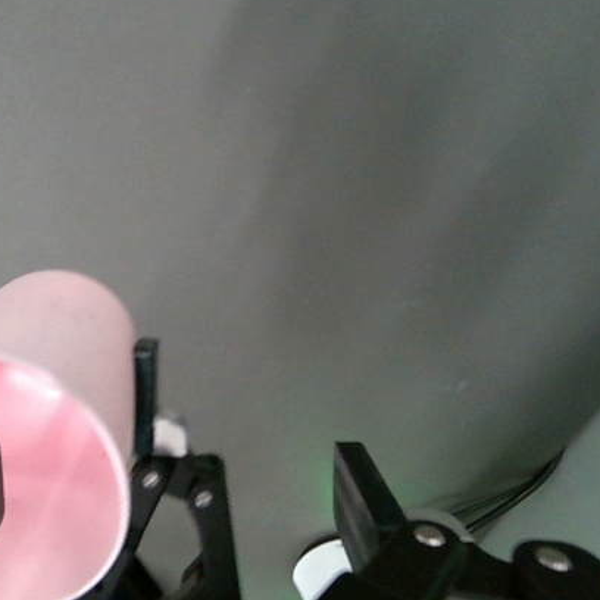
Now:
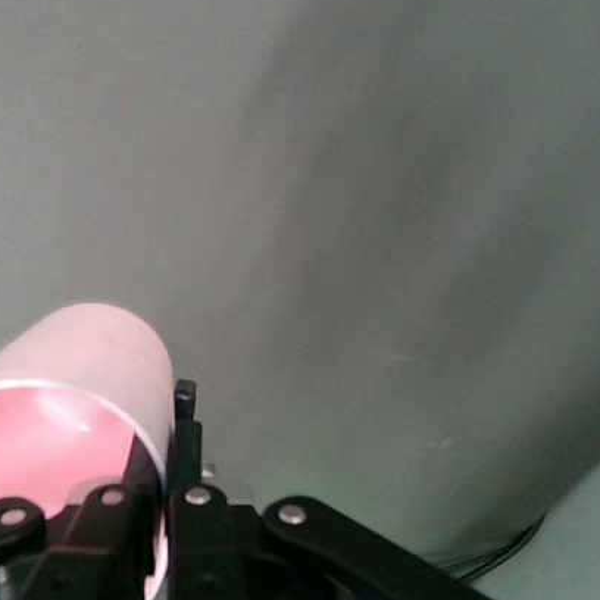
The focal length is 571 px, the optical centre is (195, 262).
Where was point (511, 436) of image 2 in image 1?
[525, 372]
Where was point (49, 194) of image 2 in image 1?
[39, 170]
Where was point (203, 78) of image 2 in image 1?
[184, 35]
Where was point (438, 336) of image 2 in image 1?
[445, 278]
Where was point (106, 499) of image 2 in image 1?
on the gripper
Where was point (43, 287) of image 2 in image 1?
[43, 264]
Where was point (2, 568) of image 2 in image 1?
on the gripper
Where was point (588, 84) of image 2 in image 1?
[582, 4]
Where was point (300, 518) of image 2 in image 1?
on the gripper
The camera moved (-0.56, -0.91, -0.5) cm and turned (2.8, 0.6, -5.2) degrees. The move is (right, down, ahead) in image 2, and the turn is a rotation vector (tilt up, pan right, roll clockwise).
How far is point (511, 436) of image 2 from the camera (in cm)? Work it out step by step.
Match in image 1: (525, 372)
Lens distortion: small
Without the rotation = (525, 372) rotated by (-2.8, -0.6, 5.2) degrees = (508, 430)
Parallax in y = 430 - 436 = -6 px, too small to triangulate
Estimated depth ~ 69.4 cm
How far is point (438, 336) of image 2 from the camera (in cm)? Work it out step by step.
Match in image 1: (445, 278)
Lens distortion: small
Without the rotation = (445, 278) rotated by (-2.8, -0.6, 5.2) degrees = (435, 328)
Parallax in y = 328 - 336 = -8 px, too small to triangulate
Estimated depth ~ 62.5 cm
